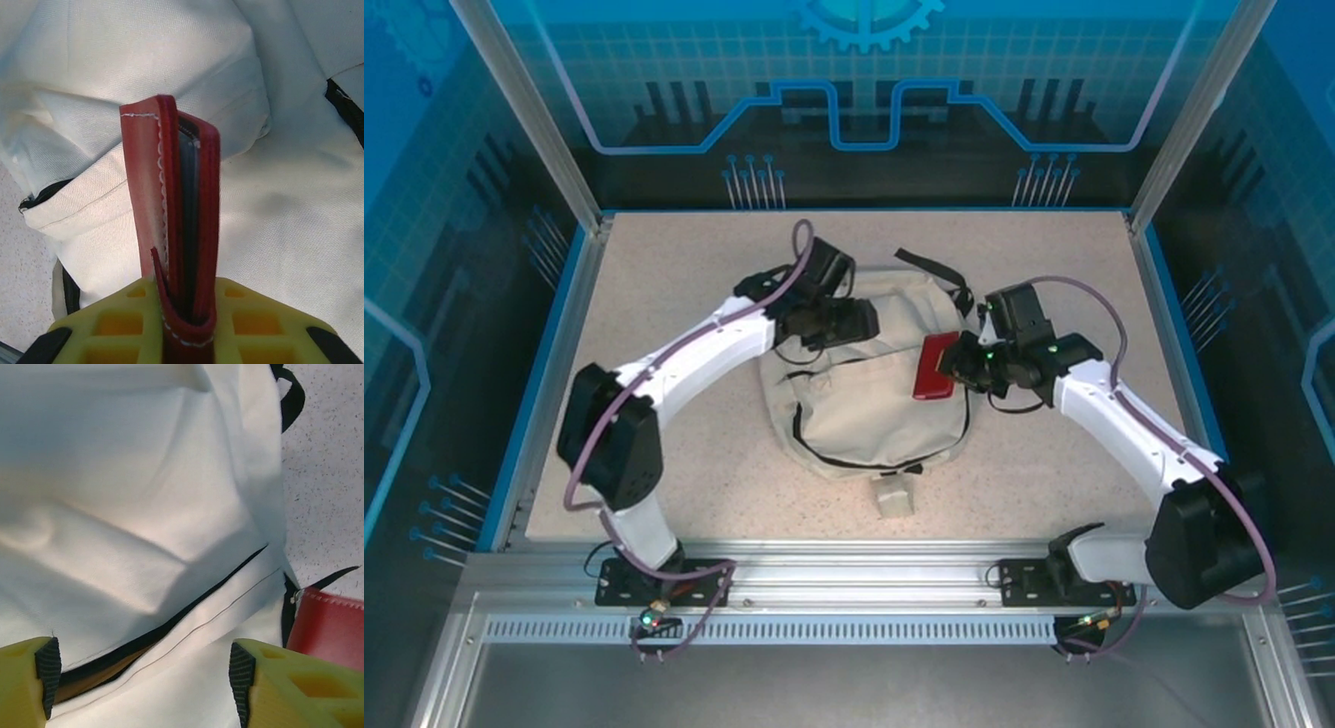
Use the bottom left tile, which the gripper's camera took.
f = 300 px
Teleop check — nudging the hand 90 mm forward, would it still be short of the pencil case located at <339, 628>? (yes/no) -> No
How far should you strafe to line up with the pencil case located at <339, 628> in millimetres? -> Right: 103 mm
